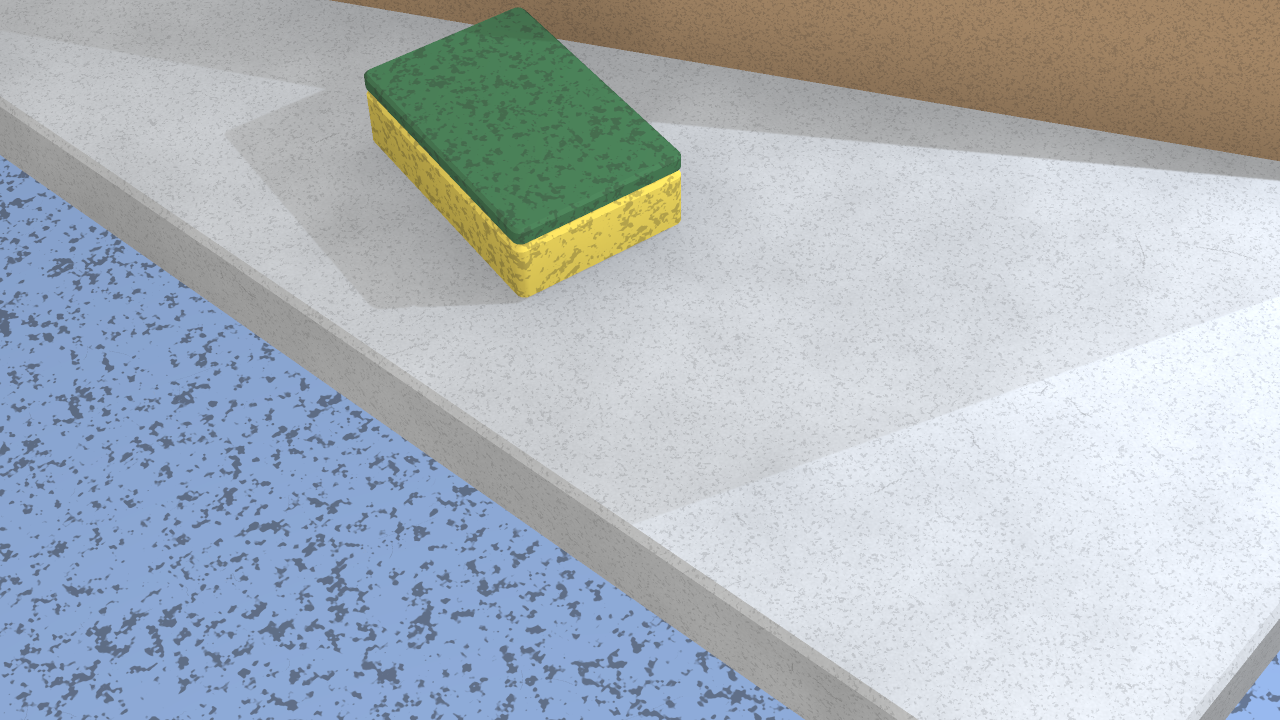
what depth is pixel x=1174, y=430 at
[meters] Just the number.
0.524
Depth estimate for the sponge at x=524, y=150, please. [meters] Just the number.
0.562
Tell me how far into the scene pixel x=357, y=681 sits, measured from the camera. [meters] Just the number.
1.347
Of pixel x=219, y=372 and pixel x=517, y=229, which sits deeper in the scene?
pixel x=219, y=372
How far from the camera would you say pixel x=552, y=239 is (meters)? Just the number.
0.549
